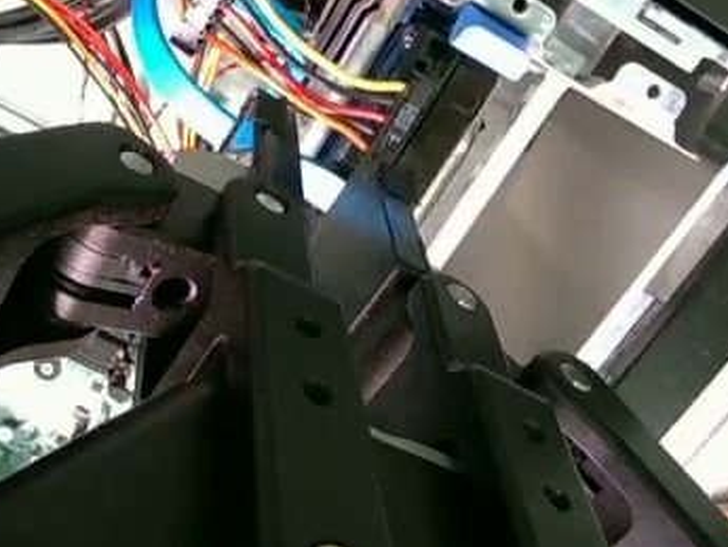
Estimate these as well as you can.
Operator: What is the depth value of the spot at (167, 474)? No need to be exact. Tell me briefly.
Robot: Roughly 75mm from the viewpoint.
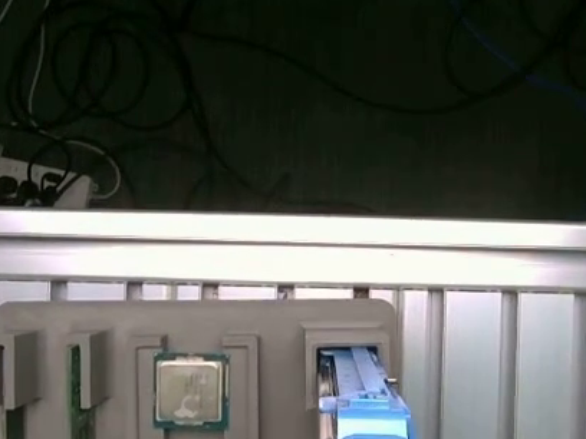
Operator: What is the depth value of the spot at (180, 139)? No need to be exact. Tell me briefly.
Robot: Roughly 1126mm from the viewpoint.
